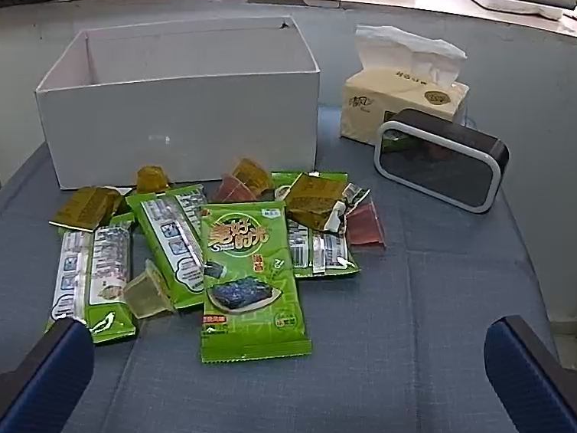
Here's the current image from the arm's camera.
Quick one: is the front-up seaweed packet seen at [252, 312] under 3 centimetres wide?
Answer: No
From where this photo was taken, how far away is the white box seen at [188, 97], in centimetres? No need to be exact.
Answer: Approximately 44 centimetres
Need the closer of the tissue box seen at [376, 94] and the front-up seaweed packet seen at [252, 312] to the camera.
Answer: The front-up seaweed packet
